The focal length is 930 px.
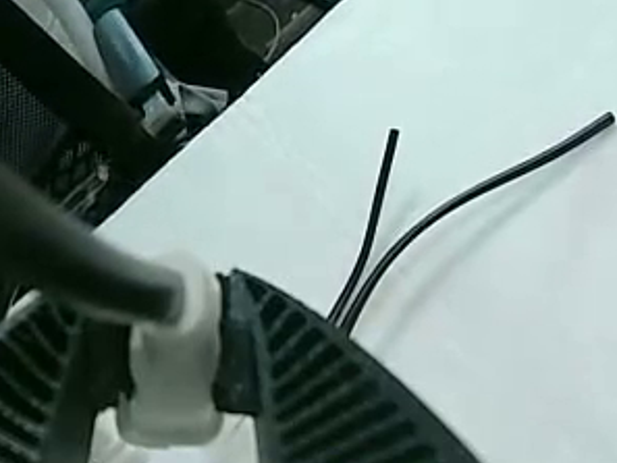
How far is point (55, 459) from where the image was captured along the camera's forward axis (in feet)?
0.326

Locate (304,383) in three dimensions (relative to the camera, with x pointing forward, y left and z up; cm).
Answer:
(11.0, 0.1, -1.7)

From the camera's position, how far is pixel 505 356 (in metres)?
0.290

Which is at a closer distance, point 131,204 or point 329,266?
point 329,266

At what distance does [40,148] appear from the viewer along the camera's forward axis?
27.40 inches

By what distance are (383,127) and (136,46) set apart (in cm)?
50.9

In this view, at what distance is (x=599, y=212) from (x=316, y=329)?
0.205m

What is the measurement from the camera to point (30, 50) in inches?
25.16

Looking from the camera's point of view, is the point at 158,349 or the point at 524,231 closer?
the point at 158,349

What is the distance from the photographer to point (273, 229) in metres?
0.381

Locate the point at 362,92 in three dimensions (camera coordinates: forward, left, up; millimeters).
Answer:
(401, -23, 59)

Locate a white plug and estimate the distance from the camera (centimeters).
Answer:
[175, 378], 12.4 centimeters

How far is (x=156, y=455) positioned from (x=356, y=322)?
3.17 inches

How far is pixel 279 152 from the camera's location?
40.9cm

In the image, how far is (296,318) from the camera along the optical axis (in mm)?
121

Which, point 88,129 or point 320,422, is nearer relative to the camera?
point 320,422

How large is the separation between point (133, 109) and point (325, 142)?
39.7 centimetres

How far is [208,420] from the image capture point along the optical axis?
0.429 ft
